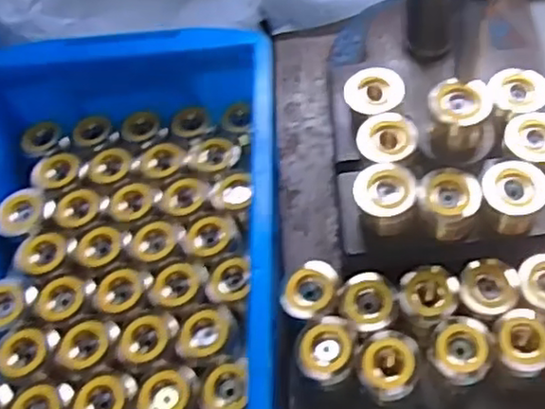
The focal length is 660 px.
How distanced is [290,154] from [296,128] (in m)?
0.028

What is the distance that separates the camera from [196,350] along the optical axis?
18.84 inches

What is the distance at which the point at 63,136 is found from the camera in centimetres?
58.6

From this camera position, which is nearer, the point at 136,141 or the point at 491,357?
the point at 491,357

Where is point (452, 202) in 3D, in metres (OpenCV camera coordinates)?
(0.122, -0.001, 0.438)

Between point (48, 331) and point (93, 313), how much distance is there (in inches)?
1.19

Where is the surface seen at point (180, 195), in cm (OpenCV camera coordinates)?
(-7.2, -0.9, 54.3)

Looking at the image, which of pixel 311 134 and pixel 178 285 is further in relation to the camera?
pixel 311 134

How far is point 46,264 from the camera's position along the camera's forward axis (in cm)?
53.2

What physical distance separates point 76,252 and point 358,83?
24.9 cm

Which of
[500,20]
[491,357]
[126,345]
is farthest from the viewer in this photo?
[500,20]

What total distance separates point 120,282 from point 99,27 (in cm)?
26.9

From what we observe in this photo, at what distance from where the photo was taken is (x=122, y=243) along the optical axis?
1.741ft

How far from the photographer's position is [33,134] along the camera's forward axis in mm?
585

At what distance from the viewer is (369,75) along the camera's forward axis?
1.592 ft

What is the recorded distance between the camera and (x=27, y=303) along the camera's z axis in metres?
0.514

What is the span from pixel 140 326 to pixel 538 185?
0.292m

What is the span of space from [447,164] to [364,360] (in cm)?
14.5

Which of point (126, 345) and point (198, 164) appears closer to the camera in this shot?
point (126, 345)

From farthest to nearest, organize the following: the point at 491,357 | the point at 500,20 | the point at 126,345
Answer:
the point at 500,20, the point at 126,345, the point at 491,357

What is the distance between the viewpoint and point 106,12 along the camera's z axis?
68.1cm

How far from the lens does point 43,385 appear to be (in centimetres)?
48.3

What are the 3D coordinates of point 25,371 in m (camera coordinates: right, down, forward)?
(-0.165, 0.111, 0.492)
